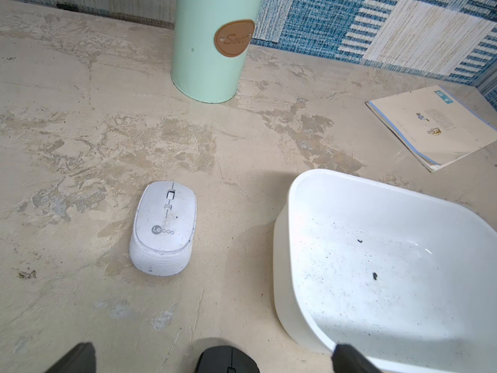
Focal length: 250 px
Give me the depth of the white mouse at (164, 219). About 22.8 cm from the camera.
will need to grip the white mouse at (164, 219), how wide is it It measures about 5.4 cm.
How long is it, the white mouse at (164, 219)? It's 9.4 cm long.
